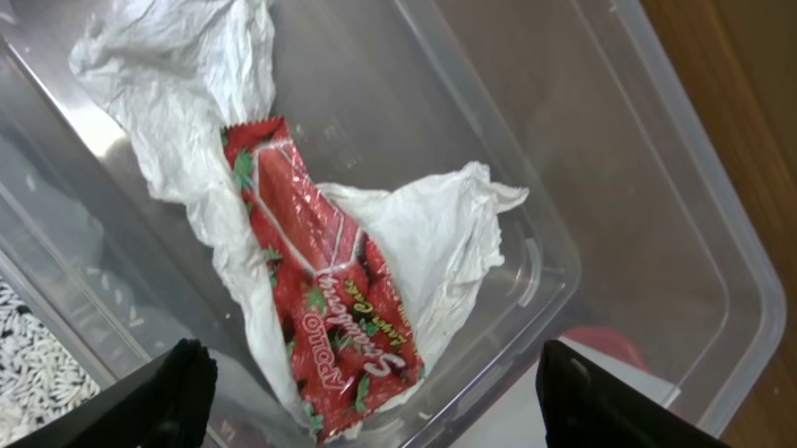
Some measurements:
Hauling the white tissue at pixel (171, 58) over to the red snack wrapper at pixel (356, 361), which side of the white tissue at pixel (171, 58) is the trailing side, right or left? Answer: left
If the camera image were accidentally flipped horizontally twice, which side of the gripper would the white tissue at pixel (171, 58) be on, right or left? Answer: left
